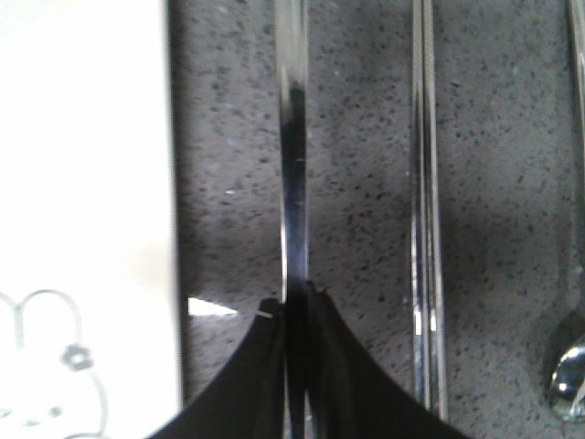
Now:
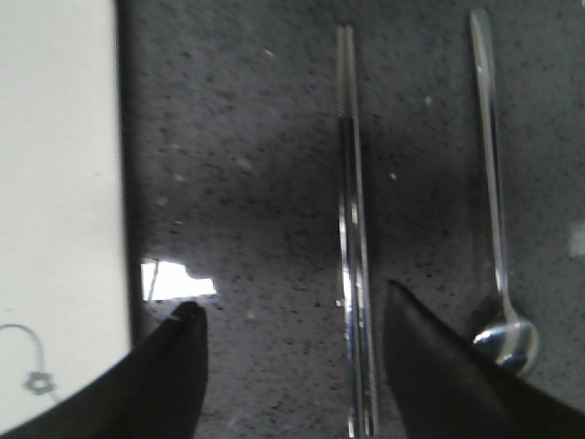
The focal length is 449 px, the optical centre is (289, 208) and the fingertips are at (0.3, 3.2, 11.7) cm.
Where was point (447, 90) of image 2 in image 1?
[538, 60]
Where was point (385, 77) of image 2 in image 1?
[466, 40]
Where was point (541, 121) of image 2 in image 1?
out of view
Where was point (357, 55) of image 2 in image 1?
[435, 12]
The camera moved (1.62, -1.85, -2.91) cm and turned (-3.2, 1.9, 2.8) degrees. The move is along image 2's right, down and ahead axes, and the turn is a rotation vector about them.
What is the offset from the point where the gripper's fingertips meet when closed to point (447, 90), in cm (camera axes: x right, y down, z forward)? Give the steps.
In image 1: (538, 60)
Lens distortion: small
Corrected for the turn = (538, 60) rotated by (3.2, -1.9, -2.8) degrees = (516, 23)
Parallax in x = 516 − 447 = 69 px
Pixels from centre = 516 − 289 = 227 px
Depth = (focal length × move right − pixels from centre × move ahead) / parallax = (449 × 1.62 − 227 × (-2.91)) / 69 = (727.38 − (-660.57)) / 69 = 1387.95 / 69 = 20.1 cm
Right of the camera = (x − centre x) × depth / focal length = (447 − 289) × 20.1 / 449 = 7.1 cm
Down from the camera = (y − centre y) × depth / focal length = (90 − 208) × 20.1 / 449 = -5.3 cm
From the fingertips = (right, down, depth) − fingertips = (7.1, -5.3, 20.1) − (0.3, 3.2, 11.7) = (6.8, -8.5, 8.4) cm
Between the fingers? no
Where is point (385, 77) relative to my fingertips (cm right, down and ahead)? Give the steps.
In image 1: (466, 40)
Lens distortion: small
Corrected for the turn = (466, 40) rotated by (3.2, -1.9, -2.8) degrees = (444, 5)
Parallax in y = 5 − 77 = -72 px
Pixels from centre = 5 − 208 = -203 px
Depth = (focal length × move down − pixels from centre × move ahead) / parallax = (449 × (-1.85) − (-203) × (-2.91)) / (-72) = (-830.65 − 590.73) / (-72) = -1421.38 / (-72) = 19.7 cm
Right of the camera = (x − centre x) × depth / focal length = (385 − 289) × 19.7 / 449 = 4.2 cm
Down from the camera = (y − centre y) × depth / focal length = (77 − 208) × 19.7 / 449 = -5.7 cm
From the fingertips = (right, down, depth) − fingertips = (4.2, -5.7, 19.7) − (0.3, 3.2, 11.7) = (3.9, -8.9, 8.0) cm
Between the fingers? no
